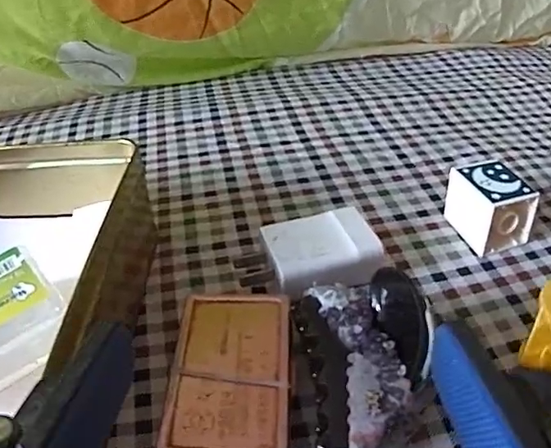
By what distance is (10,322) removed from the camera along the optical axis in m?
0.168

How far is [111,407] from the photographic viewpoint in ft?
0.304

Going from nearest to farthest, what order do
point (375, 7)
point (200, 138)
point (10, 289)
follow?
point (10, 289) → point (200, 138) → point (375, 7)

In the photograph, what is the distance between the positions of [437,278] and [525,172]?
0.392 ft

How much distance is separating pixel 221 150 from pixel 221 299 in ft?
0.511

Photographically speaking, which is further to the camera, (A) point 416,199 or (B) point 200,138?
(B) point 200,138

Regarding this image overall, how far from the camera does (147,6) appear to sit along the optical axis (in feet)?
1.134

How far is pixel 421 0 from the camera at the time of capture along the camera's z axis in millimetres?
417

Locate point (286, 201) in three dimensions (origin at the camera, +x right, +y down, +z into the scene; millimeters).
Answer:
(6, -13, 280)

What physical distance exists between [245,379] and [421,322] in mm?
62

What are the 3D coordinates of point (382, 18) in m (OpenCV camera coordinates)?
(0.097, -0.185, 0.419)

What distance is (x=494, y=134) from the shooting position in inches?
13.14

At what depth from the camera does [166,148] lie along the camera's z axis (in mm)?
335

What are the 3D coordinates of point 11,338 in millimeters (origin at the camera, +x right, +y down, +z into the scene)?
(-99, 44, 167)

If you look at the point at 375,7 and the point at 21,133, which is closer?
the point at 21,133

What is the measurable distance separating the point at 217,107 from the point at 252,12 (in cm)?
8.4

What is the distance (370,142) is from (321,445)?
23.1 cm

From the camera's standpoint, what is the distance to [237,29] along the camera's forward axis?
1.251 ft

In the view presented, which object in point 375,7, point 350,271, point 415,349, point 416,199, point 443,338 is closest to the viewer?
point 443,338

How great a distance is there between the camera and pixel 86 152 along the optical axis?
237 mm

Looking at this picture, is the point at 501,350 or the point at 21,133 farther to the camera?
the point at 21,133

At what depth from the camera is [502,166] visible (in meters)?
0.243
